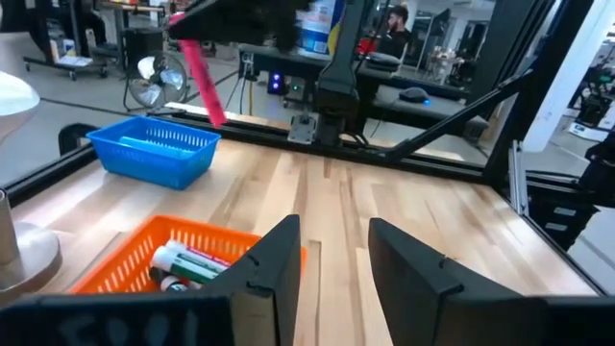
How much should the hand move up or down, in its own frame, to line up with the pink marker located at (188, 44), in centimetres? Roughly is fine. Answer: Up: 7 centimetres
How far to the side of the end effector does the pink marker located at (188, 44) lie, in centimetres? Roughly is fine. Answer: Left: 12 centimetres
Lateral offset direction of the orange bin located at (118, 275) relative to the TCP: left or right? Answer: Left
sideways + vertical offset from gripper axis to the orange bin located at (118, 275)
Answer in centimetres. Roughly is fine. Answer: Left: 16 centimetres; down: 10 centimetres
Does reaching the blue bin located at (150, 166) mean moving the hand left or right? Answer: Left
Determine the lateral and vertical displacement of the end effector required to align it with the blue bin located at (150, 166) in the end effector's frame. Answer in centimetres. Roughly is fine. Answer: Left: 23 centimetres; down: 8 centimetres
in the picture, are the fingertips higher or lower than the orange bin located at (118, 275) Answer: Higher
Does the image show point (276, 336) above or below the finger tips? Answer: Below
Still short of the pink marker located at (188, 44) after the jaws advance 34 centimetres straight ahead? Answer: No
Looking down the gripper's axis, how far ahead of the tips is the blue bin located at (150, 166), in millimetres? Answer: About 314 millimetres
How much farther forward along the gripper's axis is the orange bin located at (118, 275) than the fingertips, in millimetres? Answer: About 106 millimetres
